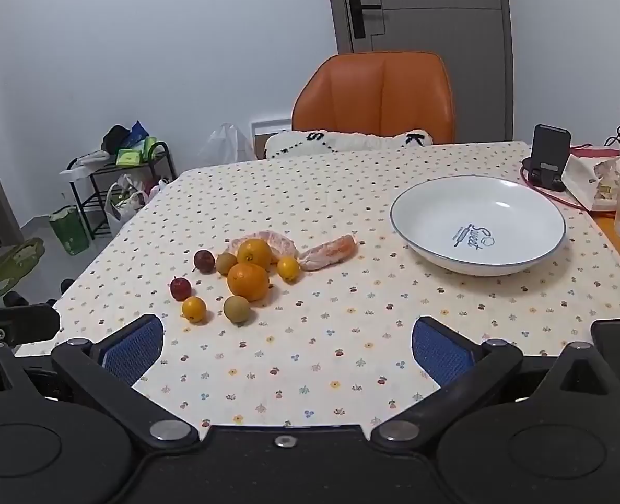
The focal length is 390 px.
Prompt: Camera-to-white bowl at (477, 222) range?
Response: Close to 46 centimetres.

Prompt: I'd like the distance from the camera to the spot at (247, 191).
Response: Roughly 65 centimetres.

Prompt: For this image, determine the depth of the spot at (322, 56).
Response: Roughly 173 centimetres.

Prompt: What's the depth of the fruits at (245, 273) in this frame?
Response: Its depth is about 39 centimetres.

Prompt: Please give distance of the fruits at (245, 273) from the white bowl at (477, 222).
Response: I get 29 centimetres.

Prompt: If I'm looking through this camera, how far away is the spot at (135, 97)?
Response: The depth is 191 centimetres.

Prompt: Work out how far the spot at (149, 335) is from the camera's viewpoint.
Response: Close to 12 centimetres.

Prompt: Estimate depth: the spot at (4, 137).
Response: I'd say 209 centimetres.

